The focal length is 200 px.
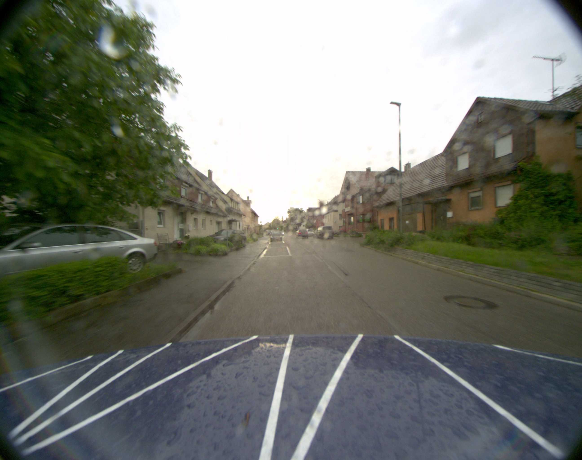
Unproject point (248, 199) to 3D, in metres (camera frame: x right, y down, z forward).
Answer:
(-12.32, -9.18, 57.47)

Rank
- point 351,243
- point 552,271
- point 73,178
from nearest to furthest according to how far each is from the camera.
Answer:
point 73,178 < point 552,271 < point 351,243

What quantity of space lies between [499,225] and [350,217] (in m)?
24.6

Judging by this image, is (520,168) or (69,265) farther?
(520,168)

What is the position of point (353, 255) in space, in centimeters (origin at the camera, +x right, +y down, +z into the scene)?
(362, 136, 1217)

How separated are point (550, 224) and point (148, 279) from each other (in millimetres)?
15835

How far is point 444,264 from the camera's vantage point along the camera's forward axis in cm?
710

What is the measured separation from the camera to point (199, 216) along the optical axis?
16.9 m

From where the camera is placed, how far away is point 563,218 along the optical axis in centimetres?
943

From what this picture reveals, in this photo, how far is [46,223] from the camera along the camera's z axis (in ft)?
21.1

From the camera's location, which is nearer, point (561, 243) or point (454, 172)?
point (561, 243)

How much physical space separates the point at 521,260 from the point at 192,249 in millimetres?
13303

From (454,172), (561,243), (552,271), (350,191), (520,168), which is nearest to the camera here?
(552,271)

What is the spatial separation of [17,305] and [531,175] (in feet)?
55.8

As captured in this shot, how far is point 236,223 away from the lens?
1075 inches

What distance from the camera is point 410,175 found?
2331 cm

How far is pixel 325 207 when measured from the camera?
197ft

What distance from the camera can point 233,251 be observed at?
14388 mm

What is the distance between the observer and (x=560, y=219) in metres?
9.53

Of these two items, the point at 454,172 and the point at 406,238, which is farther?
the point at 454,172

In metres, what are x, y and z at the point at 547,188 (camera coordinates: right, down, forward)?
(11.96, -2.04, 9.58)

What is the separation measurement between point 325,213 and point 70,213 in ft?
164

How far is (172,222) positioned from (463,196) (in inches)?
744
